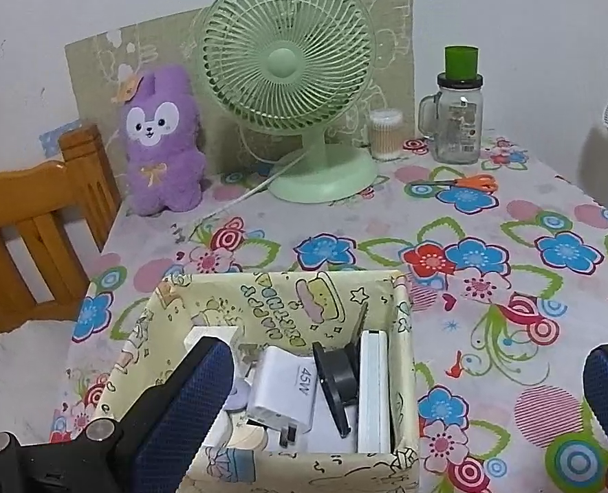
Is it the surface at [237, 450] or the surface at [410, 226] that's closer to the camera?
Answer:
The surface at [237, 450].
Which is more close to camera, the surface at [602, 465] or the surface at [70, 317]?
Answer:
The surface at [602, 465].
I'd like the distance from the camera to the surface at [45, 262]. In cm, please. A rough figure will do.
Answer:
73cm.
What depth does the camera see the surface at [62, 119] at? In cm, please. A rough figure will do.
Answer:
63cm.
